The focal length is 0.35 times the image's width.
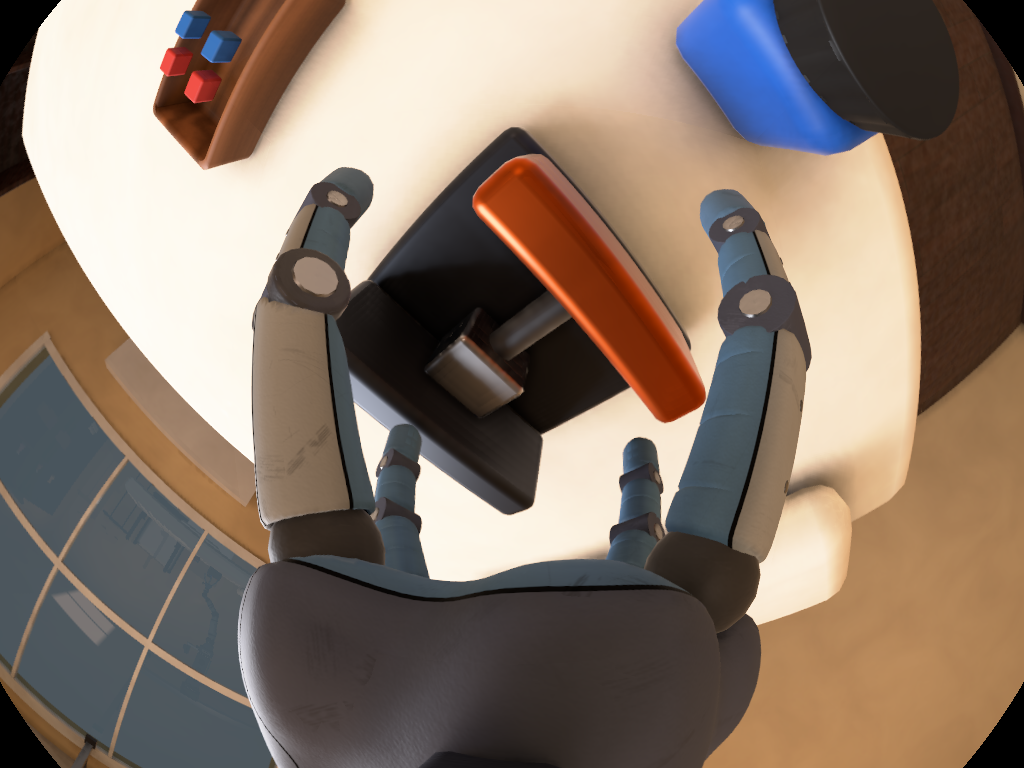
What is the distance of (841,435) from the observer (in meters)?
0.262

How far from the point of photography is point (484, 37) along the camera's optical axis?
0.448ft

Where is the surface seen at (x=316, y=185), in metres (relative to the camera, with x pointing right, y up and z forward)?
(-0.052, 0.053, 0.075)

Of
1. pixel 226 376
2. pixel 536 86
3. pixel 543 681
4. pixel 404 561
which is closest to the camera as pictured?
pixel 543 681

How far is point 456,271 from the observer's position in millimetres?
207

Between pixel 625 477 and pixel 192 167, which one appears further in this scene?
pixel 192 167

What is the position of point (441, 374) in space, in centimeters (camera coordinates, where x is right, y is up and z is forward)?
(-4.1, 0.6, 20.6)

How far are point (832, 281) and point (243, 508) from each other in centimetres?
264.6

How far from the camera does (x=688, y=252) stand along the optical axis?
201mm

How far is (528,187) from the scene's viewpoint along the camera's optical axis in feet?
0.357

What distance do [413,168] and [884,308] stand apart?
1.257ft

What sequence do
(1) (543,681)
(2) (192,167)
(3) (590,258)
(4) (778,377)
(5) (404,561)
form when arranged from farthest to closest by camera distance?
(2) (192,167) > (3) (590,258) > (5) (404,561) > (4) (778,377) > (1) (543,681)

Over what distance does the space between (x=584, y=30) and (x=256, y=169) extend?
0.845ft

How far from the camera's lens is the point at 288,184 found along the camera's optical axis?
20.7 centimetres

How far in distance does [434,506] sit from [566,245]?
1.318 ft

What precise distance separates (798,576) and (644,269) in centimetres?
37.8

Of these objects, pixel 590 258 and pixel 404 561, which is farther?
pixel 590 258

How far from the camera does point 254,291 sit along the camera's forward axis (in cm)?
27.4

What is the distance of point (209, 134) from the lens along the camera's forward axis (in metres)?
0.157

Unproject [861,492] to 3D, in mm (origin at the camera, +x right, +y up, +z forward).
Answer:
(487, -151, 310)

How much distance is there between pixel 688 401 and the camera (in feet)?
0.499

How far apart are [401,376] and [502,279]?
0.082 meters

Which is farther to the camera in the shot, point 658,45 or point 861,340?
point 861,340
